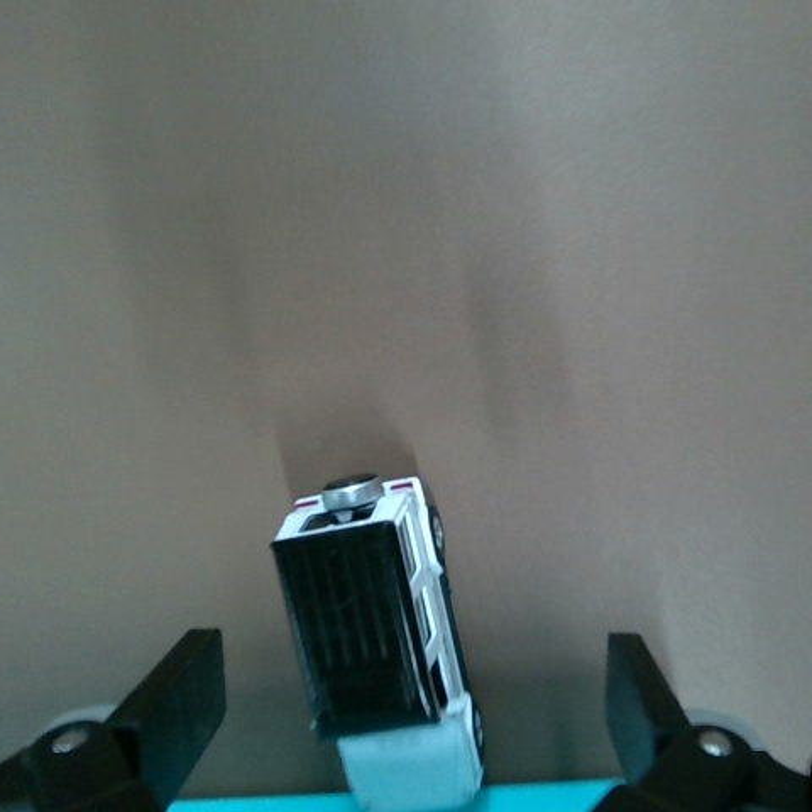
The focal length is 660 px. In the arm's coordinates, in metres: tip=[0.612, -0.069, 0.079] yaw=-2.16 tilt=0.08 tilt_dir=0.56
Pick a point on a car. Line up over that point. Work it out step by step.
Car: at (361, 545)
Spot straight below the gripper: (442, 571)
Offset right in the picture ≈ -0.021 m
Offset up in the picture ≈ 0.019 m
Picture right, in the arm's axes = (cos(yaw), sin(yaw)) = (cos(-2.16), sin(-2.16)) = (-0.556, -0.831)
Picture up, in the arm's axes = (-sin(yaw), cos(yaw)) = (0.831, -0.556)
Move = offset right × picture right + offset up × picture up = -0.021 × (-0.556, -0.831) + 0.019 × (0.831, -0.556) = (0.027, 0.007) m
Target = tip + move = (0.612, -0.069) + (0.027, 0.007) = (0.639, -0.062) m
Distance to move = √(0.027² + 0.007²) = 0.028 m
Lined up to begin with (within 0.02 m)? 0.028 ≥ 0.02, so no
